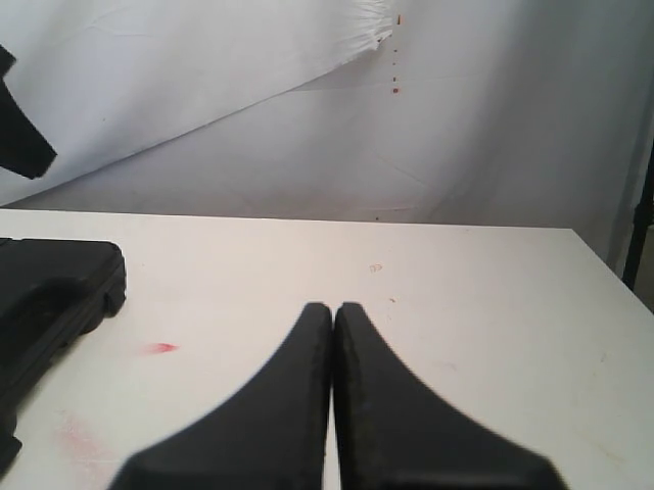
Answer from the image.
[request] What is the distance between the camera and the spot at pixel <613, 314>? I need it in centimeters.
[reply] About 51.6 centimeters.
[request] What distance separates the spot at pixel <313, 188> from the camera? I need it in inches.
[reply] About 39.6 inches.
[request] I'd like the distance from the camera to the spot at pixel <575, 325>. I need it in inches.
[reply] About 19.6 inches.
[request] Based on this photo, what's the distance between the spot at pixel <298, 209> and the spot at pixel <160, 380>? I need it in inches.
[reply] About 24.9 inches.
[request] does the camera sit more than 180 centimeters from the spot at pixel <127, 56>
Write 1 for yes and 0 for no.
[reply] 0
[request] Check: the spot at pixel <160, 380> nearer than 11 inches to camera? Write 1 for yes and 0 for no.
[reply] 0
